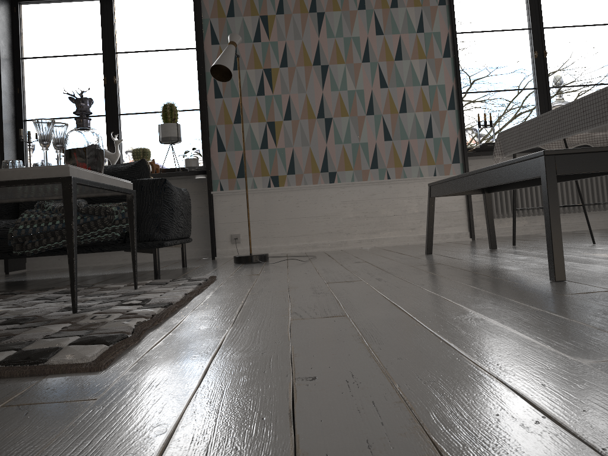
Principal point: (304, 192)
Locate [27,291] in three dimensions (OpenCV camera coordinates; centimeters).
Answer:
(-139, 50, 263)

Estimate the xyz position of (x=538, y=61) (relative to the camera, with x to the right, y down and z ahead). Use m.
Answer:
(2.26, -1.26, 5.06)

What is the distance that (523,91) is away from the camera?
36.7m

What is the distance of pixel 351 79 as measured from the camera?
4.79 metres

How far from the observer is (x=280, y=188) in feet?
15.3

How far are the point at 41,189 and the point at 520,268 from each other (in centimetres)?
198

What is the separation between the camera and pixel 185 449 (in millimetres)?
629

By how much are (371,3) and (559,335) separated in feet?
14.1

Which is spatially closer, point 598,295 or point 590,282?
point 598,295

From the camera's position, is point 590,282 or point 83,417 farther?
point 590,282

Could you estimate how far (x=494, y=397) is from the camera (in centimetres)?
74

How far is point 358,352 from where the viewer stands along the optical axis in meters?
1.03

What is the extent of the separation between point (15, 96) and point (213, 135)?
1907 millimetres

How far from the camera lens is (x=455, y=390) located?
77 centimetres

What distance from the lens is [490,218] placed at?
3.39 metres

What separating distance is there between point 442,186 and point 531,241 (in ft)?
4.35

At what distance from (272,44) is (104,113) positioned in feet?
111

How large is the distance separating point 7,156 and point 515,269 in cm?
433

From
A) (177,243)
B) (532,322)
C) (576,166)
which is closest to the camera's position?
(532,322)

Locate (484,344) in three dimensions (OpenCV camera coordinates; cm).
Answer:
(35, 30, 102)

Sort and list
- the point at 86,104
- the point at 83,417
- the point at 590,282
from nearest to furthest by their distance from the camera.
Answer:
1. the point at 83,417
2. the point at 590,282
3. the point at 86,104

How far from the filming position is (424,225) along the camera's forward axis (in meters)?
4.72

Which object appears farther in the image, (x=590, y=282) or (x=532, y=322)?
(x=590, y=282)
